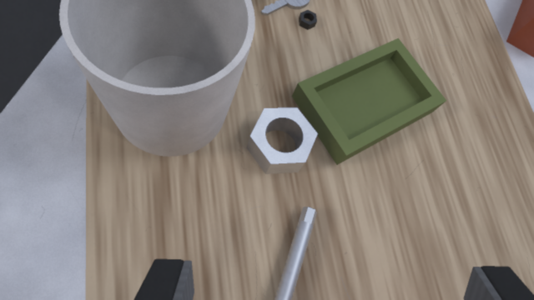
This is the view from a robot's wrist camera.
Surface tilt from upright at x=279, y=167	0 degrees
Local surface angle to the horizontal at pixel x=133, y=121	86 degrees
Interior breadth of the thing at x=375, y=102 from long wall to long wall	4.4 centimetres
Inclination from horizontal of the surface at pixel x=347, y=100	0 degrees
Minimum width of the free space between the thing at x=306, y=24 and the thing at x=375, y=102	4.5 centimetres
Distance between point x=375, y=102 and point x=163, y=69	15.2 centimetres
